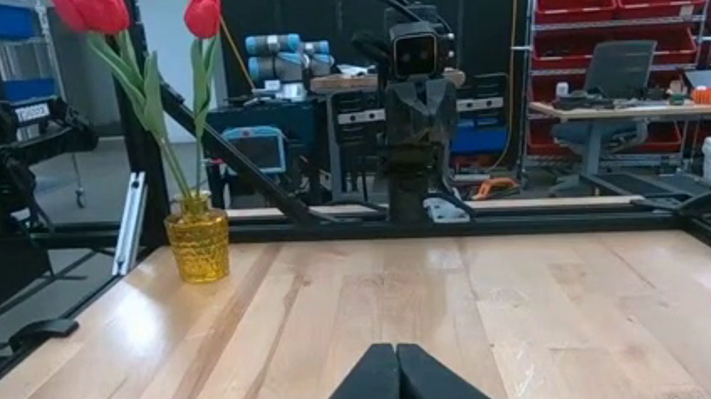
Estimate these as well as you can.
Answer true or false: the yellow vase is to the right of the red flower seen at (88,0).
true
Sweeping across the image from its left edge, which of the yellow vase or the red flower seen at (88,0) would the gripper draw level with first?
the red flower
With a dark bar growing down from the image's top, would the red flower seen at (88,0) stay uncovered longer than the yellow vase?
no
